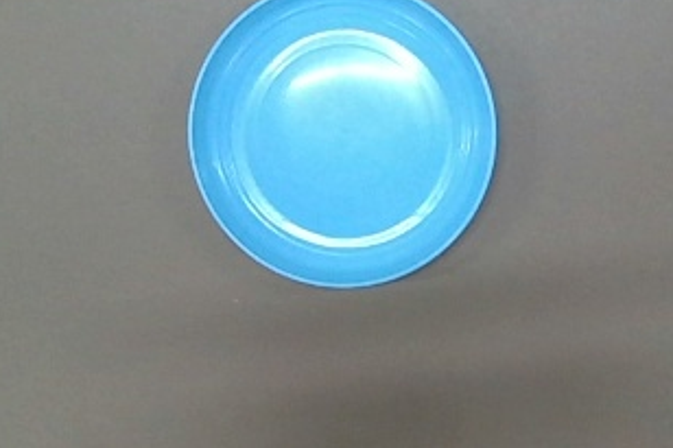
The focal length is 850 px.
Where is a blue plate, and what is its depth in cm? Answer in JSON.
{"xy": [344, 132], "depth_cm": 56.0}
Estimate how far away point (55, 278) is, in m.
0.58
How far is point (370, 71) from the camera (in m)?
0.55
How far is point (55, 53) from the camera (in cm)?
56.4
